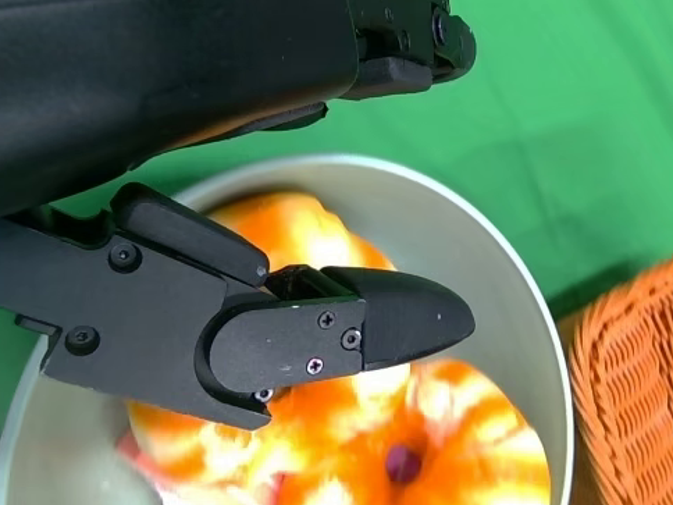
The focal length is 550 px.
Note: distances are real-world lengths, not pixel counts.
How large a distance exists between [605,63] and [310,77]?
0.365 m

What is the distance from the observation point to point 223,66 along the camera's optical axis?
0.260 feet

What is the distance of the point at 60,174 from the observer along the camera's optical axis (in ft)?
0.235

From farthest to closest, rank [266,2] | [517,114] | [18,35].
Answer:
[517,114] > [266,2] > [18,35]

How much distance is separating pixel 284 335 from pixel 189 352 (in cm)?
1.9

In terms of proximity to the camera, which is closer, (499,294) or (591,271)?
(499,294)

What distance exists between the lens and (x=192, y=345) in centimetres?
10.9

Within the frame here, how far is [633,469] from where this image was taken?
346mm

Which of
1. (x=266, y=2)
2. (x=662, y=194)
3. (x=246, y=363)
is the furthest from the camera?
(x=662, y=194)

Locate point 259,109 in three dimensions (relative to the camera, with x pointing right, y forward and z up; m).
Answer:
(-0.012, 0.087, 0.023)

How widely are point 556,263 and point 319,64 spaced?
296 millimetres

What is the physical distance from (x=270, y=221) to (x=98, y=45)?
0.446 feet

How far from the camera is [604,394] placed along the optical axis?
0.778 ft

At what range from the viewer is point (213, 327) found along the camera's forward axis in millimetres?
112

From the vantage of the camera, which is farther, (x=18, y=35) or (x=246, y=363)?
(x=246, y=363)

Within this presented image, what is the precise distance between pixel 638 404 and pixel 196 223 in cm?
35.3

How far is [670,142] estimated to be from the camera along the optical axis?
41.0cm

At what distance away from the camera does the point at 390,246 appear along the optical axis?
26.0cm

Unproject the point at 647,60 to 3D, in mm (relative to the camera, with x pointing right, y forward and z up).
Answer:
(240, 399, 148)

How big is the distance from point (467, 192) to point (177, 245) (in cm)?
24.0

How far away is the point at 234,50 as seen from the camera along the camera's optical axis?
80 mm

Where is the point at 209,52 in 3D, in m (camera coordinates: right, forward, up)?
(-0.018, 0.077, 0.028)

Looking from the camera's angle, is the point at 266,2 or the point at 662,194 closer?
the point at 266,2
